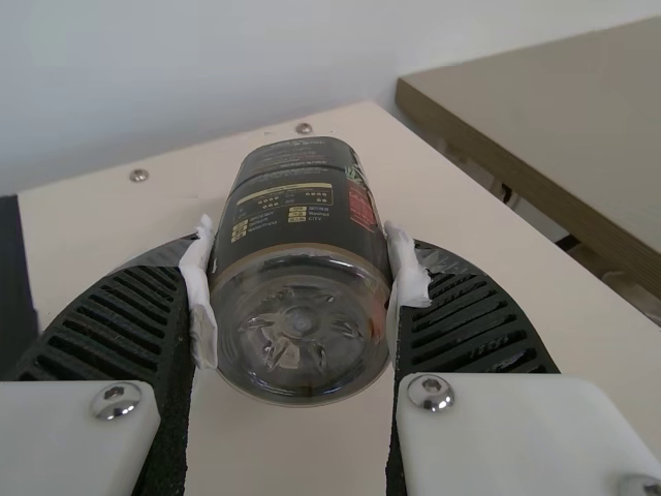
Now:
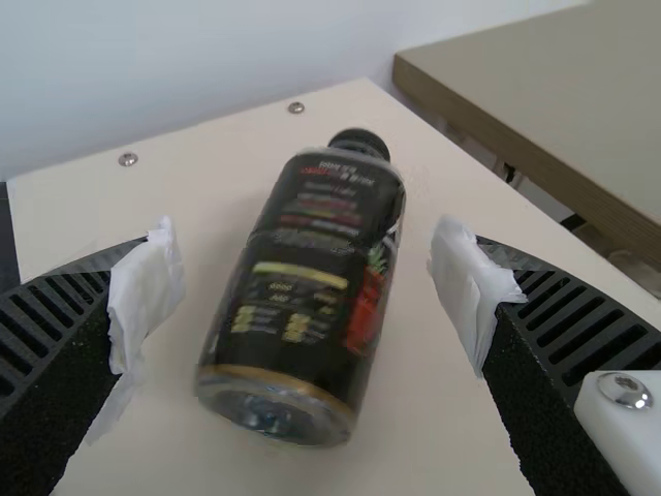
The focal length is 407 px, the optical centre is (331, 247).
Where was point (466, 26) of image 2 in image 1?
[466, 52]
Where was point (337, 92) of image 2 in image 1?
[341, 113]
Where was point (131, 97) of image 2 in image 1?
[145, 115]
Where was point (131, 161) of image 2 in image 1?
[142, 177]
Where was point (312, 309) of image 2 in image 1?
moved
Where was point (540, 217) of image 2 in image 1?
[534, 237]
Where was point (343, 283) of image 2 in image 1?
moved
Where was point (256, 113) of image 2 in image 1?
[264, 132]
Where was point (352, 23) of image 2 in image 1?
[357, 48]
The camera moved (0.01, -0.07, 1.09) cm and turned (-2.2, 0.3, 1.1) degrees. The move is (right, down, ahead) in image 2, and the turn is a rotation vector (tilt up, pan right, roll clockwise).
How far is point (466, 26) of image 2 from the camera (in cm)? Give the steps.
Match in image 1: (466, 52)
Lens distortion: small
With the camera's turn undone = (466, 52) rotated by (2.2, -0.3, -1.1) degrees = (462, 30)
Shift in x = 462 - 466 = -4 px, too small to triangulate
Estimated depth: about 44.6 cm
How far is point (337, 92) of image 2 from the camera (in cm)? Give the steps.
Match in image 1: (341, 113)
Lens distortion: small
With the camera's turn undone = (341, 113) rotated by (2.2, -0.3, -1.1) degrees = (336, 95)
Shift in y = 95 - 92 = 3 px, too small to triangulate
Estimated depth: about 35.6 cm
